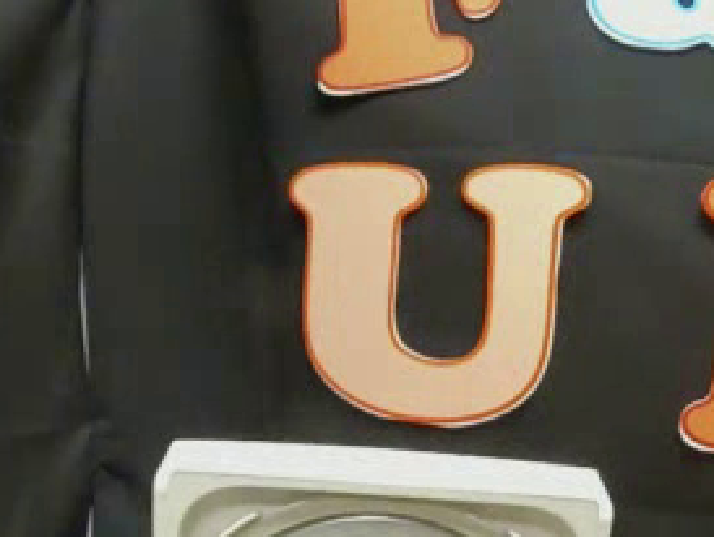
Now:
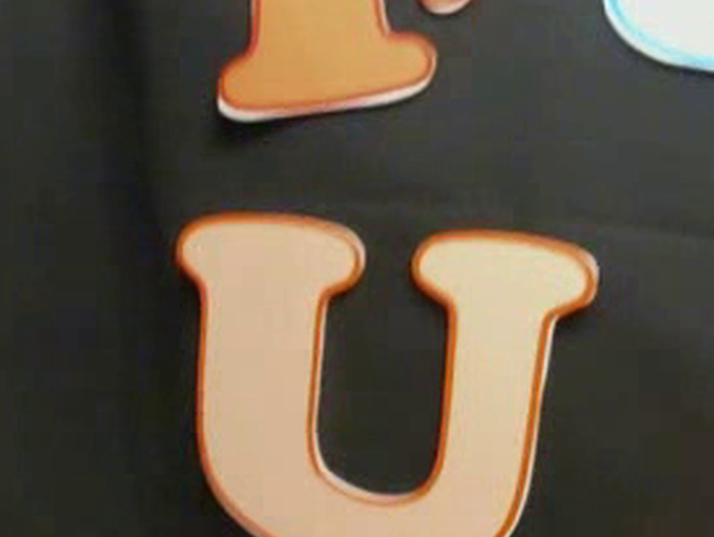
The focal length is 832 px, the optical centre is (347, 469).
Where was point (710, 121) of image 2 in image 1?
[666, 82]
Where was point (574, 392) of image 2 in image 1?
[581, 273]
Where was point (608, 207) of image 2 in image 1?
[598, 144]
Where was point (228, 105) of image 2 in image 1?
[325, 86]
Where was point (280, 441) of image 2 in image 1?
[365, 324]
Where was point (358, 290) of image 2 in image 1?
[423, 210]
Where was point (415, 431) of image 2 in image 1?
[467, 309]
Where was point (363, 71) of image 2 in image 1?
[422, 61]
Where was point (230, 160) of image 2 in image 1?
[327, 123]
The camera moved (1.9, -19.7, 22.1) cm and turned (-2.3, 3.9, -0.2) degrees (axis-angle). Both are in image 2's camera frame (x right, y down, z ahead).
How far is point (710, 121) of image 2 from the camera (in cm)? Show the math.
In image 1: (666, 82)
Lens distortion: too large to triangulate
Depth by eye ≈ 52.7 cm
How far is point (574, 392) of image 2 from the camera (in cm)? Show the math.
In image 1: (581, 273)
Lens distortion: too large to triangulate
Depth by eye ≈ 59.7 cm
